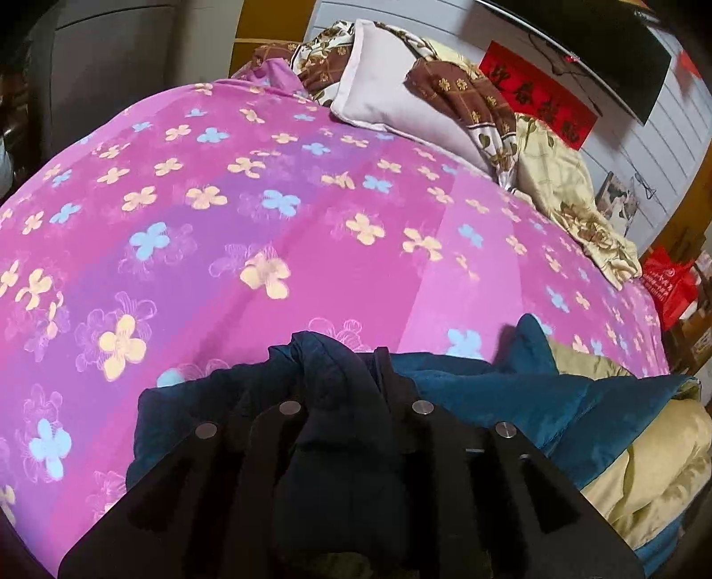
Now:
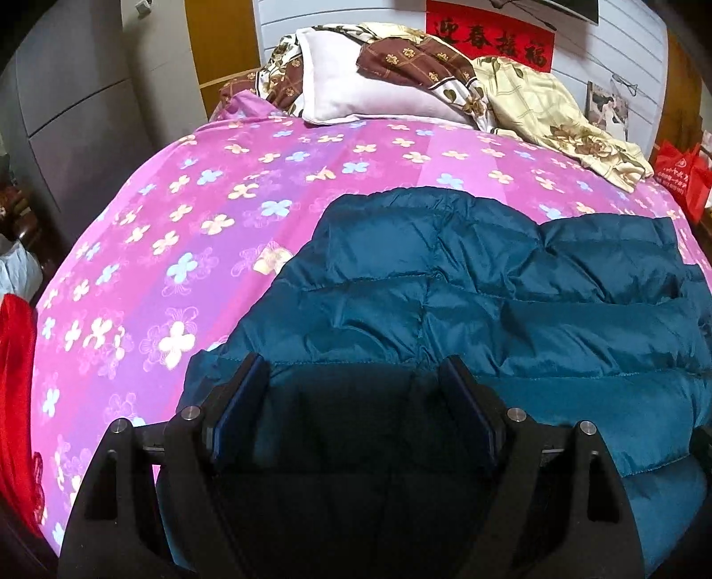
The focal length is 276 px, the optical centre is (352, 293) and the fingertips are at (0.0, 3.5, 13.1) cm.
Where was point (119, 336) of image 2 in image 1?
[56, 306]
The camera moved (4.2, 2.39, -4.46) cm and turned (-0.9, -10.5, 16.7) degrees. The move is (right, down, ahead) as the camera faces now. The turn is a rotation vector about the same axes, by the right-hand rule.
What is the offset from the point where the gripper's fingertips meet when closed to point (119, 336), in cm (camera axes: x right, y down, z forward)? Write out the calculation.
Same point in image 1: (56, 306)
Lens distortion: too large to triangulate
Depth by eye ≈ 19.0 cm
Right of the camera ≈ -22.1 cm
Down from the camera ≈ 4.2 cm
Offset = (right, down, depth) - fingertips = (-22.1, 4.2, 19.0) - (0.0, 3.5, 13.1) = (-22.1, 0.7, 5.9) cm
Between the fingers? no
